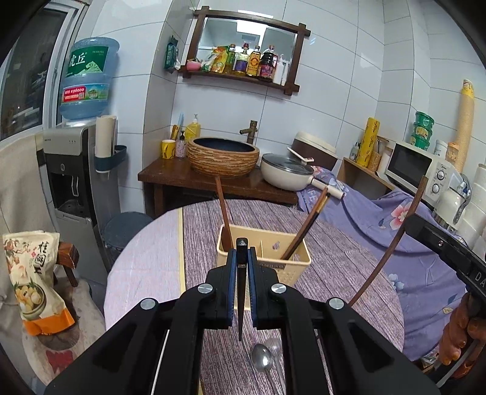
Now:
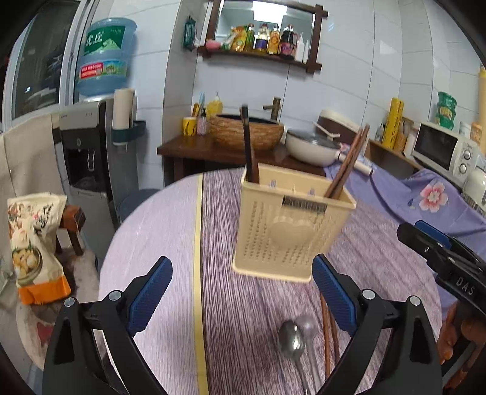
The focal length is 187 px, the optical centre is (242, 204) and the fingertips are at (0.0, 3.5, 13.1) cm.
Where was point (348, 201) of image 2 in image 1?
[304, 260]
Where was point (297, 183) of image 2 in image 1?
[264, 239]
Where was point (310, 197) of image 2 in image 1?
[271, 258]
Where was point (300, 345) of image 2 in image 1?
[269, 362]
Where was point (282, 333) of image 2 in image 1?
[254, 354]
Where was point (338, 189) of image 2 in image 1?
[300, 242]
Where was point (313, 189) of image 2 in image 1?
[278, 242]
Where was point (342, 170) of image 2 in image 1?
[307, 222]
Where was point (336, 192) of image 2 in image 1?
[298, 244]
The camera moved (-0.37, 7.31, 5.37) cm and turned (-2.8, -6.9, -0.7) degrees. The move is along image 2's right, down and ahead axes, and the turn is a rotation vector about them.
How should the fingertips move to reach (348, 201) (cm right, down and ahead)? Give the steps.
Match in image 1: (304, 260)
Lens distortion: too large to triangulate
Depth ≈ 21.3 cm
Right of the camera ≈ 13.6 cm
Down from the camera ≈ -0.4 cm
Offset = (right, down, depth) − fingertips = (13.6, -0.4, 21.3) − (0.0, 3.5, 13.1) = (13.6, -3.9, 8.2) cm
Between the fingers? no
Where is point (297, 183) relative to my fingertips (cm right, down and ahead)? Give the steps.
Match in image 1: (264, 239)
Lens distortion: small
With the camera's turn undone = (264, 239) rotated by (2.8, 6.9, 0.7) degrees = (287, 231)
Shift in y = 231 − 183 = 48 px
Pixels from centre = 231 − 204 = 27 px
Depth = (focal length × move down − pixels from centre × move ahead) ÷ shift = (187 × 7.31 − 27 × 5.37) ÷ 48 = (1366.97 − 144.99) ÷ 48 = 1221.98 ÷ 48 = 25.5 cm
Right of the camera ≈ 7.7 cm
Down from the camera ≈ -2.9 cm
Offset = (right, down, depth) − fingertips = (7.7, -2.9, 25.5) − (0.0, 3.5, 13.1) = (7.7, -6.4, 12.4) cm
Between the fingers? no
